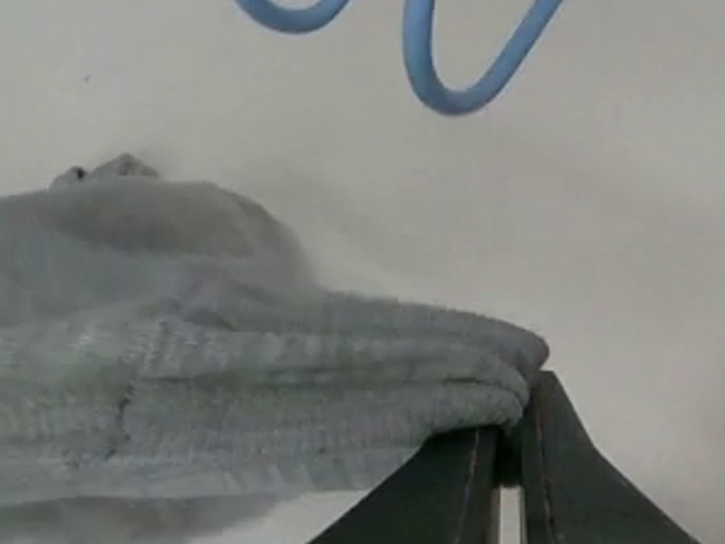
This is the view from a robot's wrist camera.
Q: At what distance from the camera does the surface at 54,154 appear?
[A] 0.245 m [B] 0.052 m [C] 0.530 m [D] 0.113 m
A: C
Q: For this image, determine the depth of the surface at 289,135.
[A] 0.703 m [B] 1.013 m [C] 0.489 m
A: C
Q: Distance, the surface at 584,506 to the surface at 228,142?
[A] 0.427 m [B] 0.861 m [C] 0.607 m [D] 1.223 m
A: A
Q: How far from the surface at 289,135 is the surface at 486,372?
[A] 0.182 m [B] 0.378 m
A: B
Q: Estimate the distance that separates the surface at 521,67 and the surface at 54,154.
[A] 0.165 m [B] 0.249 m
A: B
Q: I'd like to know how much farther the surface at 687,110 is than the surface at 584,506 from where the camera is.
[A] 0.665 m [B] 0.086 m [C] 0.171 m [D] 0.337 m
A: D
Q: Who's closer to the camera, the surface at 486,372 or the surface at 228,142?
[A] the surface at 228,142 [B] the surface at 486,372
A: B
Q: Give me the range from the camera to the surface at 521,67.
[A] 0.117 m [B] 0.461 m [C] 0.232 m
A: B
